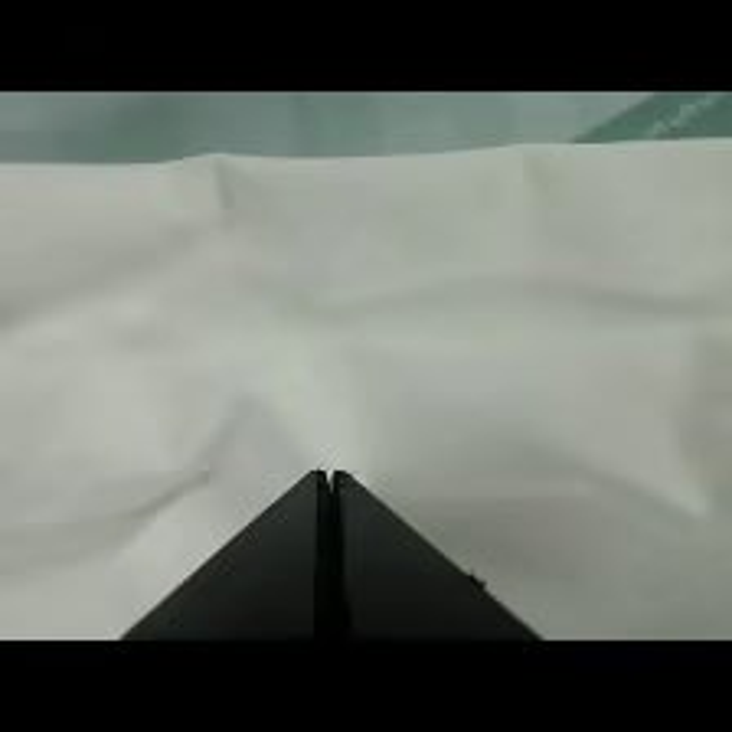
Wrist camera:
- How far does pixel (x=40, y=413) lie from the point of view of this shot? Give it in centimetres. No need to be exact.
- about 22 cm
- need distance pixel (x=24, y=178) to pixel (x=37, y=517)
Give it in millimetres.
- about 92 mm
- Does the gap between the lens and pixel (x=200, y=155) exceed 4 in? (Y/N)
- Y
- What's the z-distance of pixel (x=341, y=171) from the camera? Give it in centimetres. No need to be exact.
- about 27 cm
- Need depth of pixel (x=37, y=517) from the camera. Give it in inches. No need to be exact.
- about 8 in
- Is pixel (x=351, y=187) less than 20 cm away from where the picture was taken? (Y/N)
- N
